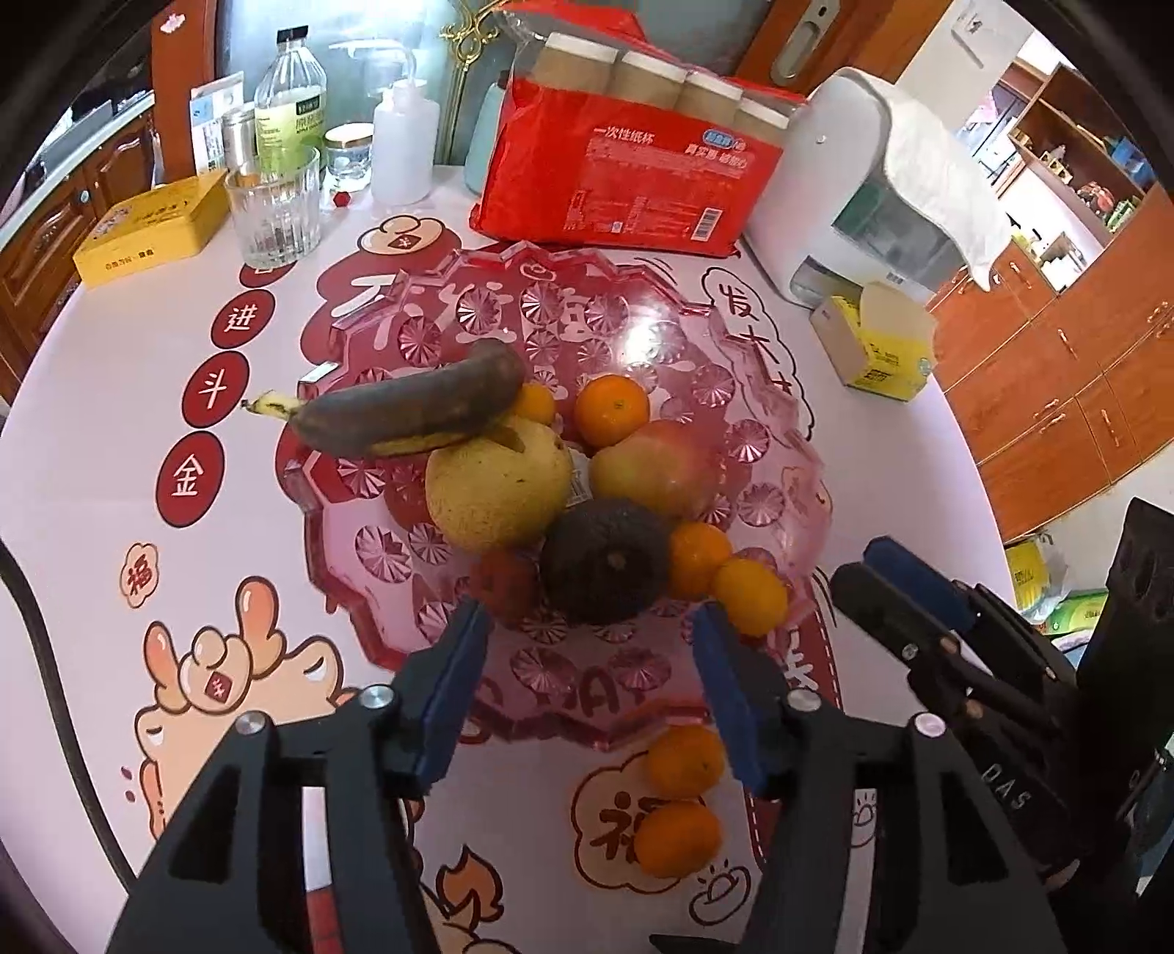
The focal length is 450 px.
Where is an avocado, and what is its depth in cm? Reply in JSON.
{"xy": [605, 555], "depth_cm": 16.0}
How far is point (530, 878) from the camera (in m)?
0.169
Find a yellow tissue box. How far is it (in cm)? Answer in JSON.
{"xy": [878, 343], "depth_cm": 38.4}
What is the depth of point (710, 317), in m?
0.273
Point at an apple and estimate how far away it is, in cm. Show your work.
Pixel: (666, 465)
Opposite edges: (603, 448), (719, 484)
Apparent span = sqrt((719 - 603)**2 + (484 - 448)**2) = 121 px
True span ~ 6.4 cm
Depth = focal length * true span / apparent span = 450 * 6.4 / 121 = 23.8 cm
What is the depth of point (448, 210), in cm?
35.8
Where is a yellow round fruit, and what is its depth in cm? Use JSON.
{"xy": [756, 601], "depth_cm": 18.5}
